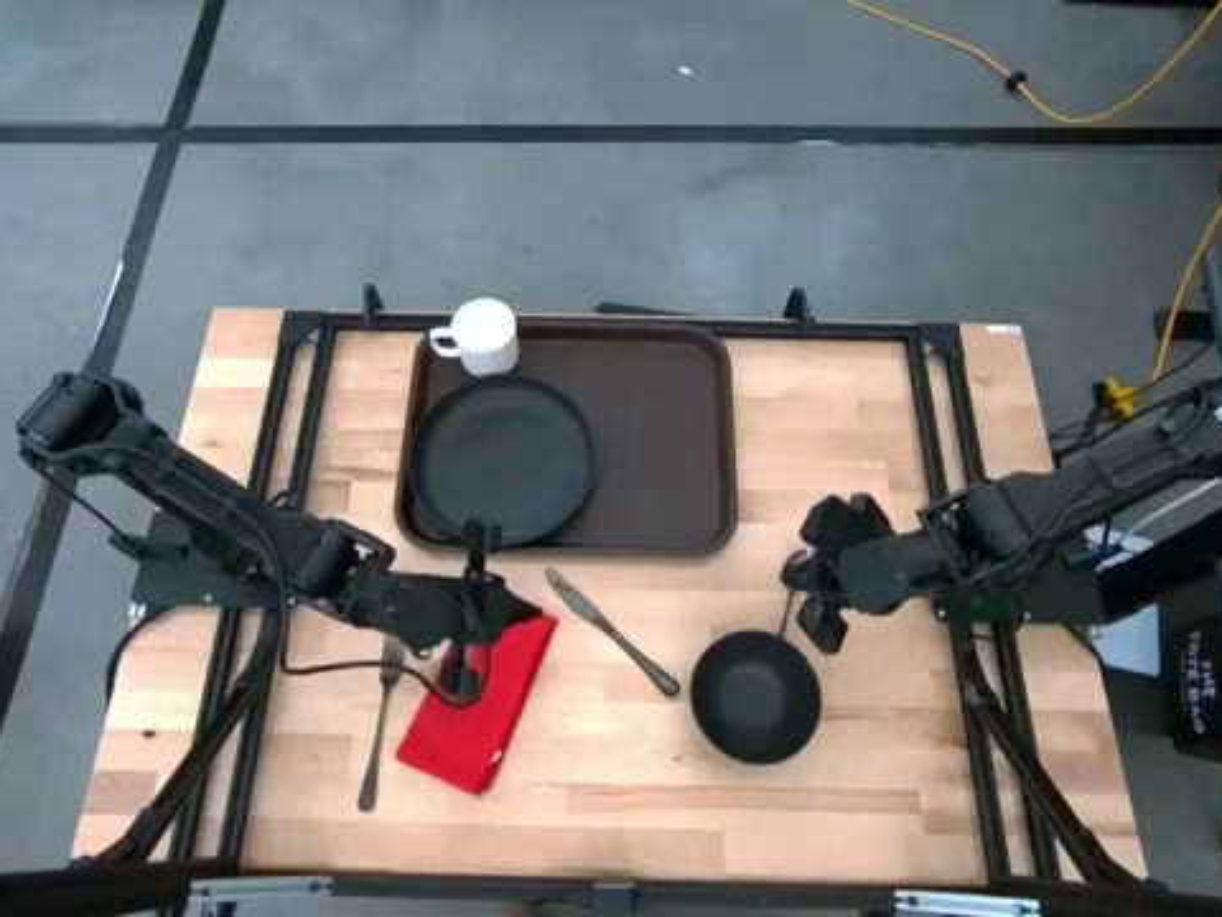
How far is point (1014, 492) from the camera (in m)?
0.695
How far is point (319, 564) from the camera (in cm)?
72.6
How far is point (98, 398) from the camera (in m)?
0.709
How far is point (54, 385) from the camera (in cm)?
70.1
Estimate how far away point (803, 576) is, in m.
0.854
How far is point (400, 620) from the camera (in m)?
0.691
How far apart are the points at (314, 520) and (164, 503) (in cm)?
19.7
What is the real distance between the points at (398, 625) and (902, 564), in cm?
42.8
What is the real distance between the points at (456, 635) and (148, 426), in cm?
32.4
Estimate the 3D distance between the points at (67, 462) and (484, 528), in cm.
36.4
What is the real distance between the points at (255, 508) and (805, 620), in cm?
51.5
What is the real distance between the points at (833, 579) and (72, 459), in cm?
69.9
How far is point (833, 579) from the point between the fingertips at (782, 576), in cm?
9.2
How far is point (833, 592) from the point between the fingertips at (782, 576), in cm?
9.4
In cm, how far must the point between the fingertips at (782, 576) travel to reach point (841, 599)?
10.3
